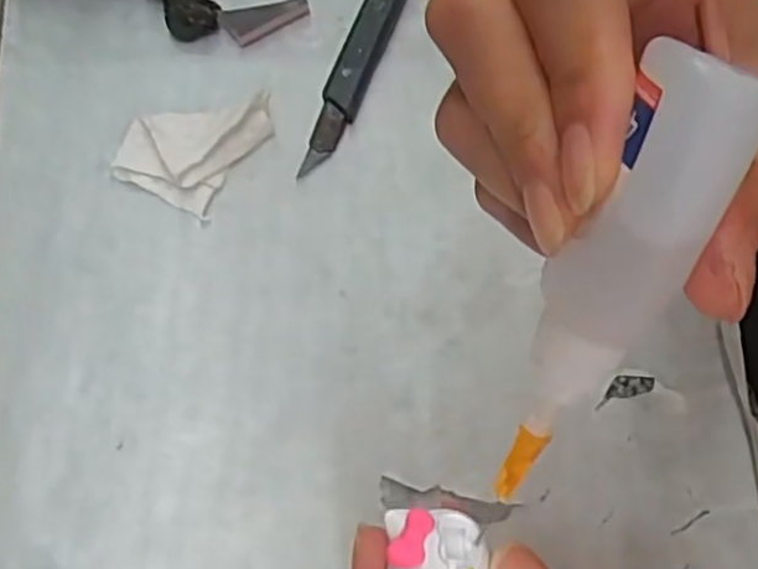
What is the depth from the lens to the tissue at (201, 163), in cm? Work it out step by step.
Edges: (261, 91), (170, 205)
Actual size parallel to the image plane: about 5.4 cm
Size in the image = sqrt((261 - 170)^2 + (205 - 91)^2) = 146 px
Focal length: about 810 px
Depth = focal length * actual size / size in the image = 810 * 5.4 / 146 = 30.0 cm
